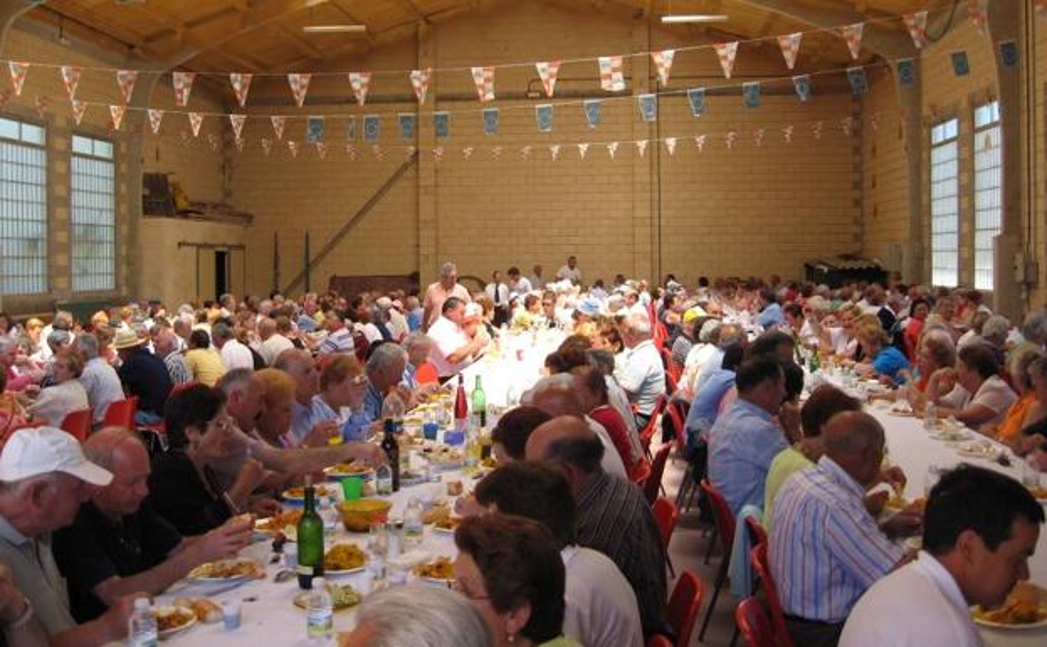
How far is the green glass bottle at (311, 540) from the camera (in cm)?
352.5
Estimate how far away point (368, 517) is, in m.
4.129
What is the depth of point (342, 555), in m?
3.596
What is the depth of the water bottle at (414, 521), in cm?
398.8
